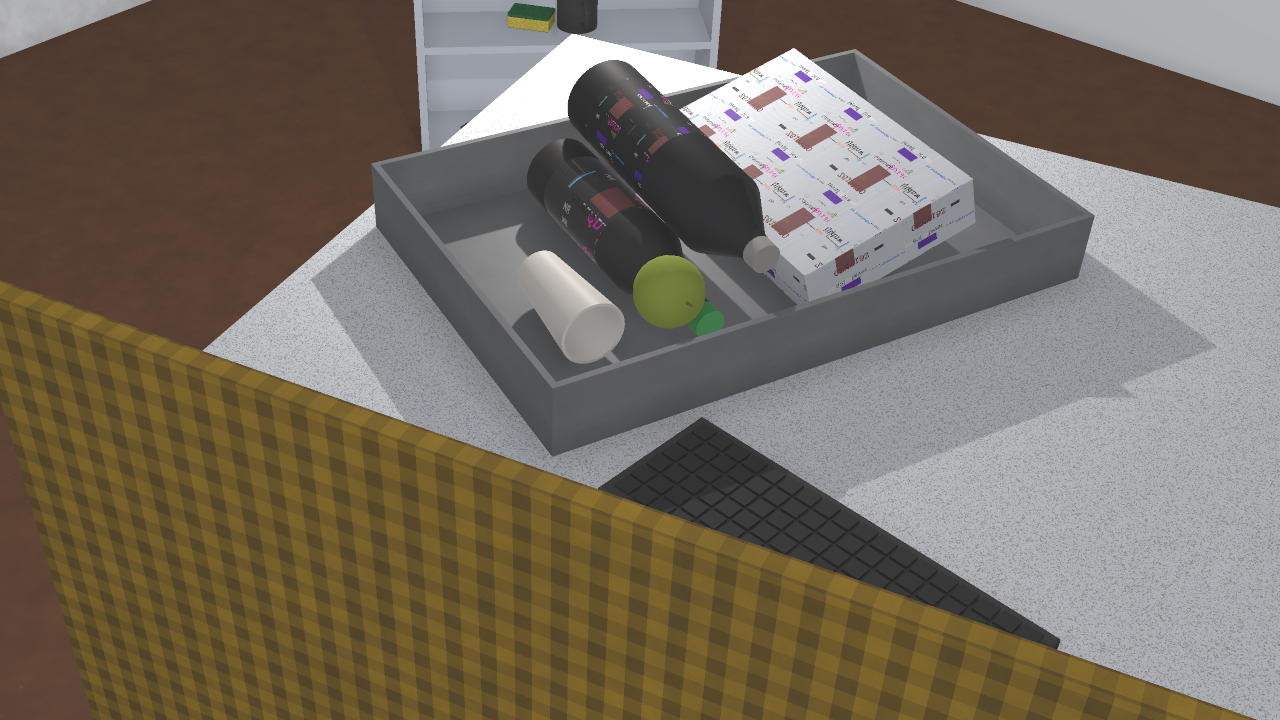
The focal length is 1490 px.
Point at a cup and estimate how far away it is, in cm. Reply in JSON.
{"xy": [567, 302], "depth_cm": 134.2}
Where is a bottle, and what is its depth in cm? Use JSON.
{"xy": [606, 218], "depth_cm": 143.7}
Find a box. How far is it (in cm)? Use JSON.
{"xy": [832, 176], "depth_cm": 148.6}
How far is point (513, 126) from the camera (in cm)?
171.4
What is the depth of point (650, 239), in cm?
140.7
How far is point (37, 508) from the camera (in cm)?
122.5
